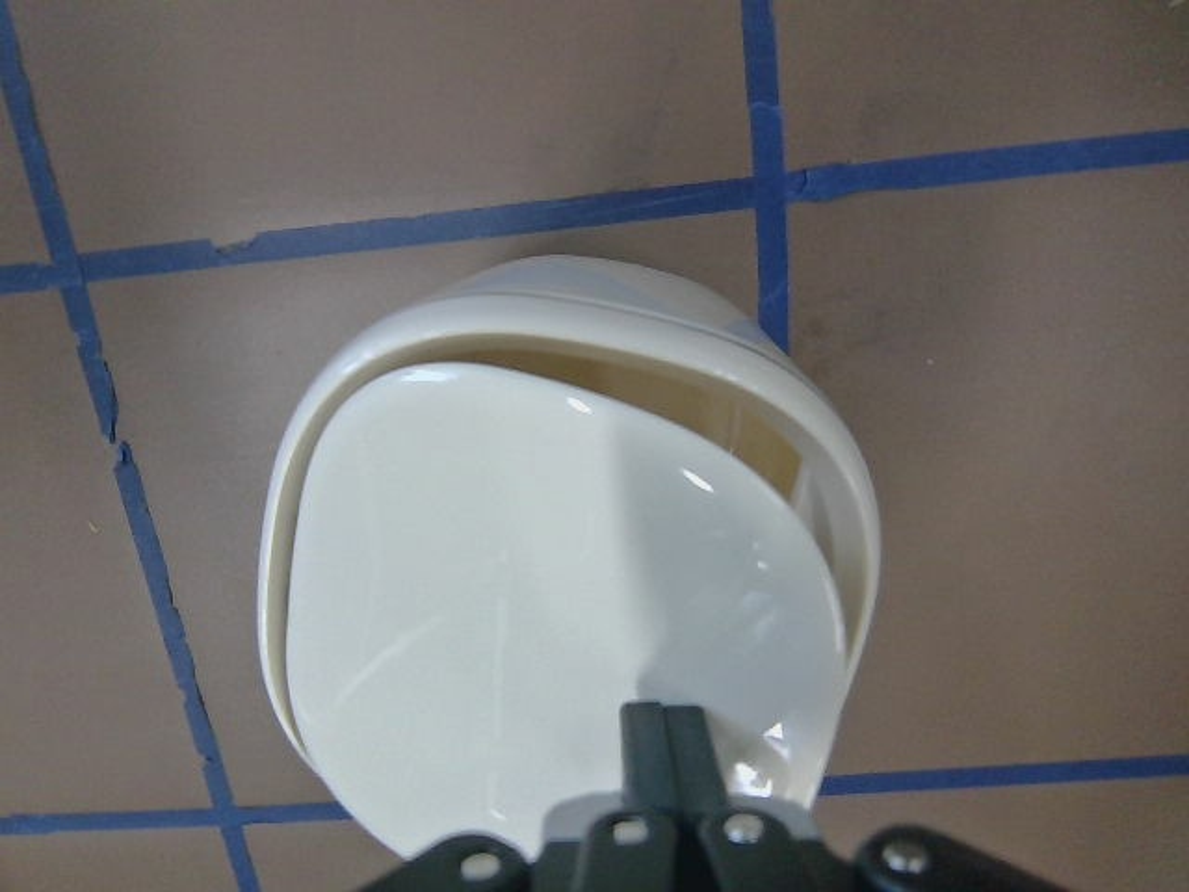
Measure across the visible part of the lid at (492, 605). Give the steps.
Physical size ≈ 11.1 cm
Edges: (288, 612), (834, 596)
Size in the image = √((834 − 288)² + (612 − 596)²) = 546 px
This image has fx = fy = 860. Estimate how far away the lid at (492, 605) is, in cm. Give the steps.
Distance = focal length × physical size ÷ size in the image = 860 × 11.1 ÷ 546 = 17.5 cm
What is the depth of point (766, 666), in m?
0.17
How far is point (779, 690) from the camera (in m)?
0.17
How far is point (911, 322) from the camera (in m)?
0.29
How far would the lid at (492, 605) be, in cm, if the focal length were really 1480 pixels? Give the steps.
Distance = focal length × physical size ÷ size in the image = 1480 × 11.1 ÷ 546 = 30.1 cm
